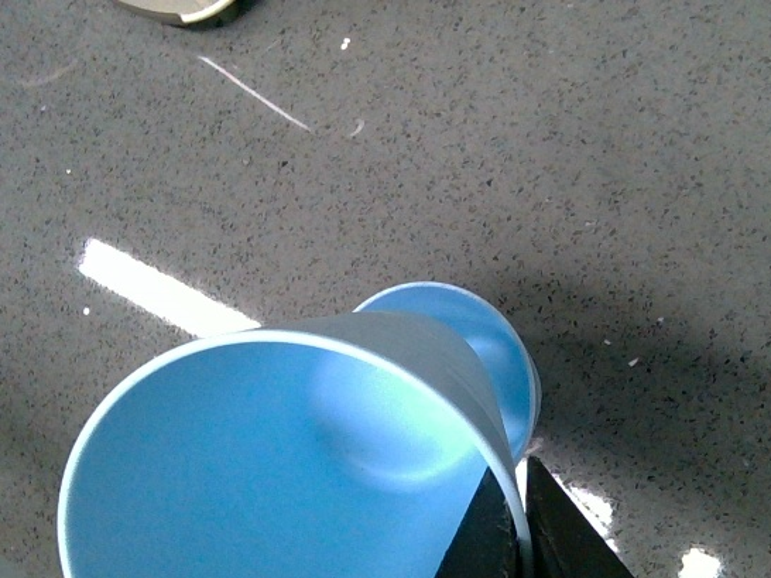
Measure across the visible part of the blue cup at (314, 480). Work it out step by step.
True size ≈ 7.2 cm
Edge pixels: (64, 480), (513, 480)
Size in pixels = 513 - 64 = 449 px
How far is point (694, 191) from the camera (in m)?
0.247
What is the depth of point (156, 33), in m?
0.345
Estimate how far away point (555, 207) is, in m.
0.264
